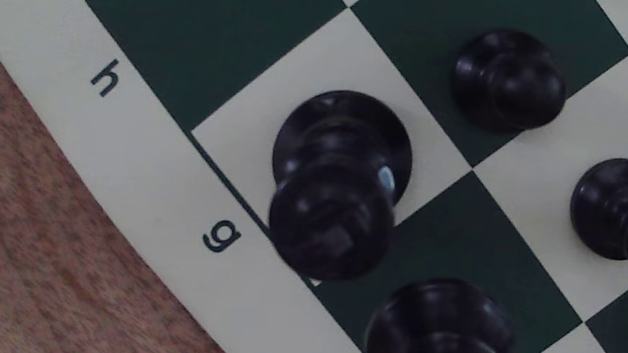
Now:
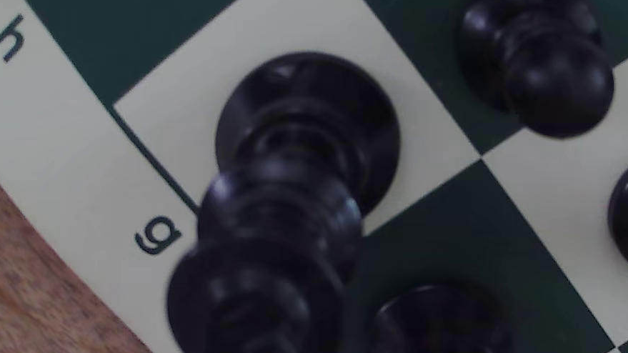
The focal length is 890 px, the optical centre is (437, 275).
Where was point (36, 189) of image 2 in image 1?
[122, 199]
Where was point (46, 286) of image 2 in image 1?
[123, 284]
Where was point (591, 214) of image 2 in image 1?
[557, 213]
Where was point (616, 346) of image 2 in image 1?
[583, 321]
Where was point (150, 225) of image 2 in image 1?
[215, 227]
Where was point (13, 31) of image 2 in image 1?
[109, 72]
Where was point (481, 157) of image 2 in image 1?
[472, 169]
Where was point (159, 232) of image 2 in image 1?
[223, 233]
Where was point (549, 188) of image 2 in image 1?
[524, 192]
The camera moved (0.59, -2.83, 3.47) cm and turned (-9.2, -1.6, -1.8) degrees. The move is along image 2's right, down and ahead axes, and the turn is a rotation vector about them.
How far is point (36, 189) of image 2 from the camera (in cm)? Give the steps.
Match in image 1: (122, 199)
Lens distortion: too large to triangulate
Estimated depth ~ 11.9 cm
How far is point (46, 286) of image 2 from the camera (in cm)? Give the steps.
Match in image 1: (123, 284)
Lens distortion: too large to triangulate
Estimated depth ~ 12.9 cm
